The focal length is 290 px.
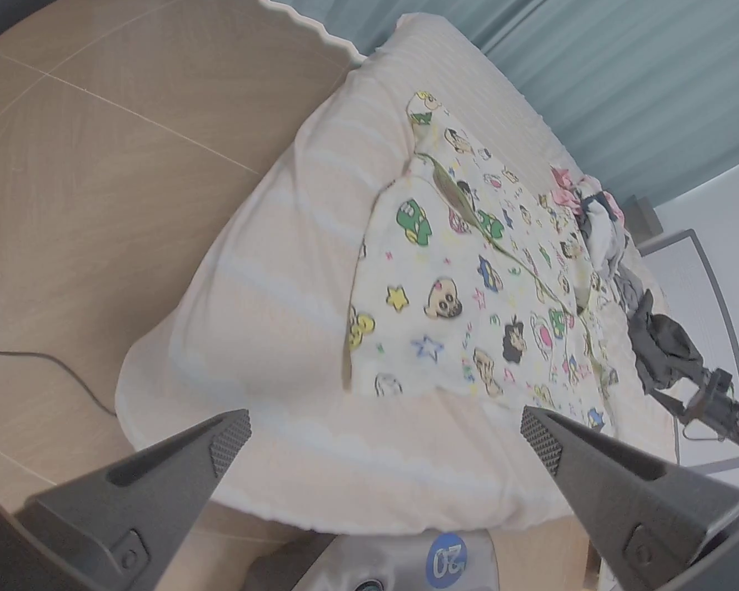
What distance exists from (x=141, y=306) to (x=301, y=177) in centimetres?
46.1

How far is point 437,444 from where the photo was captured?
22.2 centimetres

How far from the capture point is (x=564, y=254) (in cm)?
52.6

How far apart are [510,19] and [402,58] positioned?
0.99 metres

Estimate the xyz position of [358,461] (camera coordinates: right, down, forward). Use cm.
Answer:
(-0.9, 11.7, 19.1)

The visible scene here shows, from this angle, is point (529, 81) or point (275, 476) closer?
point (275, 476)

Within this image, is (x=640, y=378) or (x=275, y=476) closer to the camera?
(x=275, y=476)

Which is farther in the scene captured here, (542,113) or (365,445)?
(542,113)

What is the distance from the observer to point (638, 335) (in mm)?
692

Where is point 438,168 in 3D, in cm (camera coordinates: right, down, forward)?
(8.2, -15.3, 32.3)

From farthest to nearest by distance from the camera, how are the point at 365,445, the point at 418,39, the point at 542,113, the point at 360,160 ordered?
the point at 542,113 → the point at 418,39 → the point at 360,160 → the point at 365,445

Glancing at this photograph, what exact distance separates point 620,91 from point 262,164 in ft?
5.67

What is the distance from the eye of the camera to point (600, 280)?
19.19 inches

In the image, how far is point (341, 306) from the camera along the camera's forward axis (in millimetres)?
216

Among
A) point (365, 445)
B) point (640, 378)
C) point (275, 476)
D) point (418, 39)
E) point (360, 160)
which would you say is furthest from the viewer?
point (640, 378)

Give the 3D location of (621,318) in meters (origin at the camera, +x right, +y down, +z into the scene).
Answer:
(0.790, 0.088, 0.722)

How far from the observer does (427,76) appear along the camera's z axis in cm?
48.2

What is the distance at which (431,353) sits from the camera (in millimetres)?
238

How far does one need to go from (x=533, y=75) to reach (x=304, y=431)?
1.68 metres

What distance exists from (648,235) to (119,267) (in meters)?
2.60

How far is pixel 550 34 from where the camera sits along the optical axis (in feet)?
2.78

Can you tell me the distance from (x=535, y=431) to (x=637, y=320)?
1032 millimetres

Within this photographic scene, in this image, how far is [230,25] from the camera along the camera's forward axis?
80.0cm
